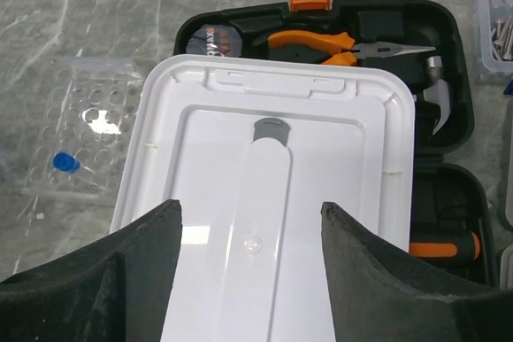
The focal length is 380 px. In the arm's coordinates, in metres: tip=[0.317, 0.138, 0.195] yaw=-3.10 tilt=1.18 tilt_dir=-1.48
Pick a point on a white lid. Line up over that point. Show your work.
White lid: pixel (272, 217)
Spot straight below the gripper: (282, 244)
Offset right in the picture ≈ -0.007 m
Offset up in the picture ≈ 0.021 m
Picture right, in the arm's axes = (cos(yaw), sin(yaw)) = (cos(-3.10), sin(-3.10)) = (-0.999, -0.042)
Picture up, in the arm's axes = (-sin(yaw), cos(yaw)) = (0.042, -0.999)
Move = offset right × picture right + offset up × picture up = -0.007 × (-0.999, -0.042) + 0.021 × (0.042, -0.999) = (0.008, -0.021) m
Goal = tip + move = (0.317, 0.138) + (0.008, -0.021) = (0.325, 0.117) m
Length of the move = √(0.008² + (-0.021)²) = 0.022 m
Already lined up (within 0.02 m)? 0.022 ≥ 0.02, so no
